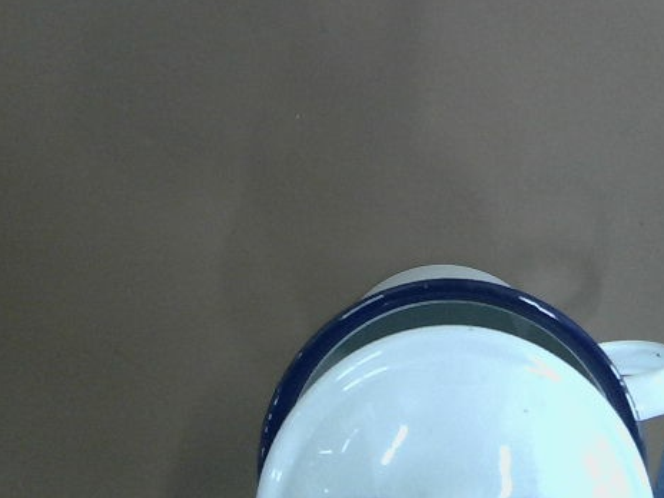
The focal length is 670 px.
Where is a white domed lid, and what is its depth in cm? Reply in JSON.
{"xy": [452, 435], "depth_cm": 14.7}
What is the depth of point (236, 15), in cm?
29.3
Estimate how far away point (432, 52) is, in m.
0.29
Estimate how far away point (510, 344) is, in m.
0.16
